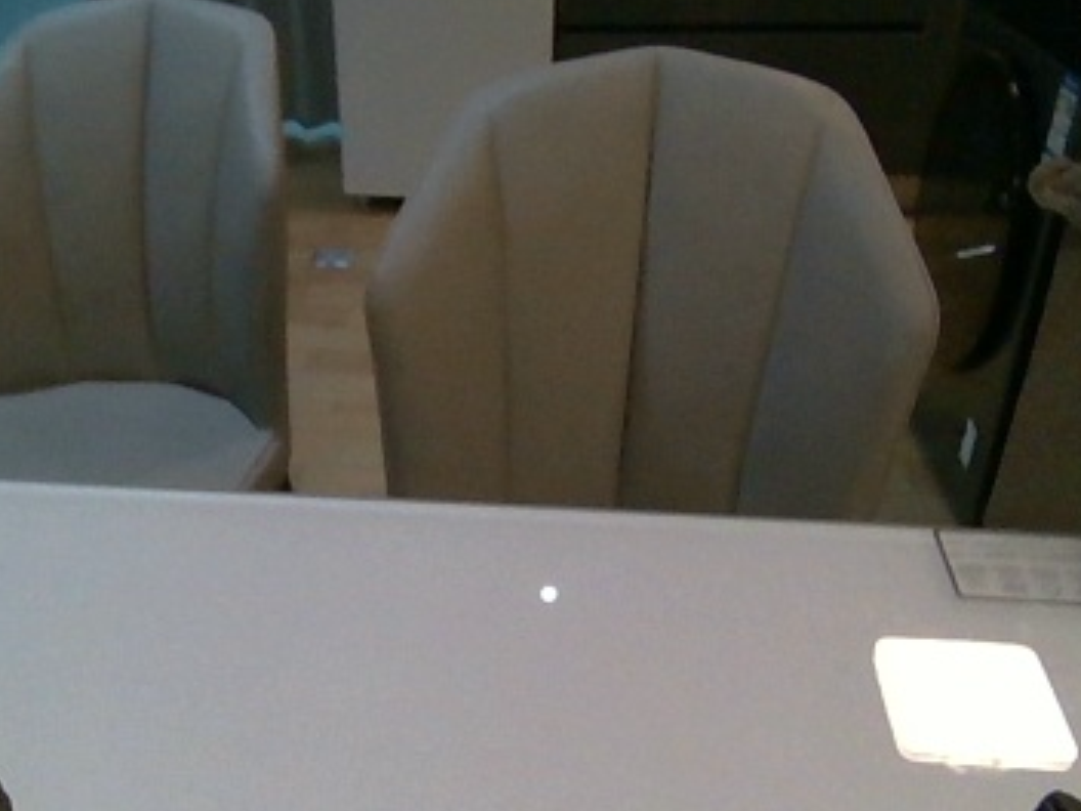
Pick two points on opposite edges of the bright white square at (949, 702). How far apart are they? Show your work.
Physical size ≈ 9.2 cm
Edges: (887, 700), (1062, 708)
Size in the image = sqrt((1062 - 887)^2 + (708 - 700)^2) = 175 px
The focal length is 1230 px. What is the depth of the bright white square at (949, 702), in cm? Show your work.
Depth = focal length * physical size / size in the image = 1230 * 9.2 / 175 = 64.7 cm
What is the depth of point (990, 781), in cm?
60.3
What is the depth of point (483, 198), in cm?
99.1
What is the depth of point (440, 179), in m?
0.984
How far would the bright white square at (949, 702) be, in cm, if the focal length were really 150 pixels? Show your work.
Depth = focal length * physical size / size in the image = 150 * 9.2 / 175 = 7.9 cm
